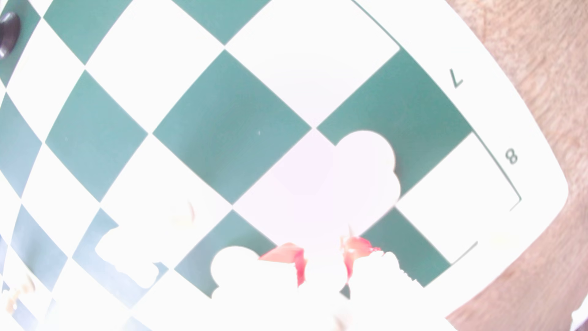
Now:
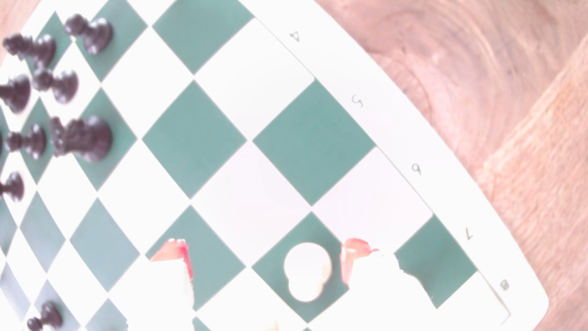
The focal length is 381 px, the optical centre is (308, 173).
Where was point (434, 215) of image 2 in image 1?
[406, 51]
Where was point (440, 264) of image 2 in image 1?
[422, 120]
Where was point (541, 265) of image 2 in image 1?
[556, 137]
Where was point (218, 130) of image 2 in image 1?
out of view
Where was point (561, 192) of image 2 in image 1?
[572, 48]
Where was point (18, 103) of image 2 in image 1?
out of view
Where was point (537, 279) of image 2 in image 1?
[553, 155]
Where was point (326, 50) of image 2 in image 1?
out of view
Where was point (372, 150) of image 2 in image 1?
out of view
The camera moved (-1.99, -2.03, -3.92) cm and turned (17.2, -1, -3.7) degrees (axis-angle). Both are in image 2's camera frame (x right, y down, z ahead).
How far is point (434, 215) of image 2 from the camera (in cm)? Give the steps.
Same point in image 1: (406, 51)
Lens distortion: too large to triangulate
Estimated depth ≈ 15.6 cm
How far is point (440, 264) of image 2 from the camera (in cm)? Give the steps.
Same point in image 1: (422, 120)
Lens distortion: too large to triangulate
Estimated depth ≈ 15.7 cm
